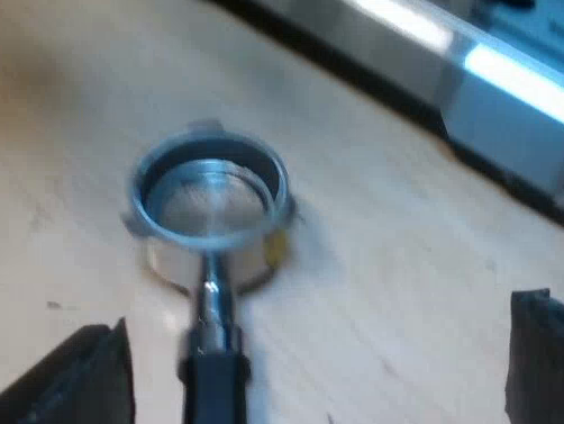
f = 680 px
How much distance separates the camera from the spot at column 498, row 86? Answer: 287 millimeters.
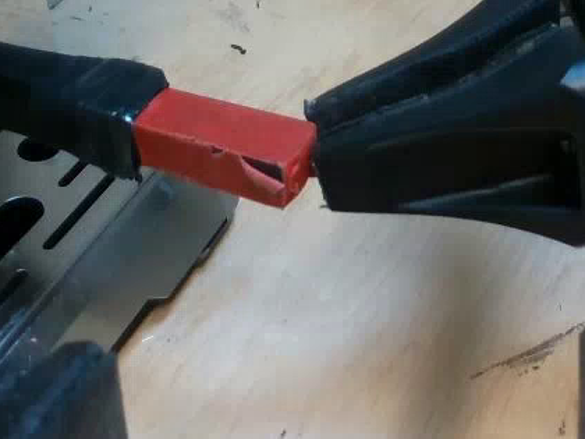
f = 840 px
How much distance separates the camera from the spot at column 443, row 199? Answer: 209 millimeters.
